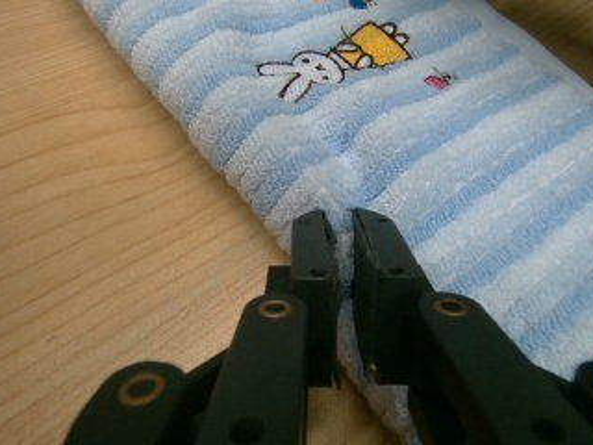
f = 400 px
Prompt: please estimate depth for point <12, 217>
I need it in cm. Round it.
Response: roughly 12 cm

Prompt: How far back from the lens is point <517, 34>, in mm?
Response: roughly 149 mm

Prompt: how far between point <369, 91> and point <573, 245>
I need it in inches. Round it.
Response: roughly 3 in

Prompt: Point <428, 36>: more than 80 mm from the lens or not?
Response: yes

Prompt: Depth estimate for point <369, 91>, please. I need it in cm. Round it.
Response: roughly 12 cm

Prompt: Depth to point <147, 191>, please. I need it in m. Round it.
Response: roughly 0.12 m

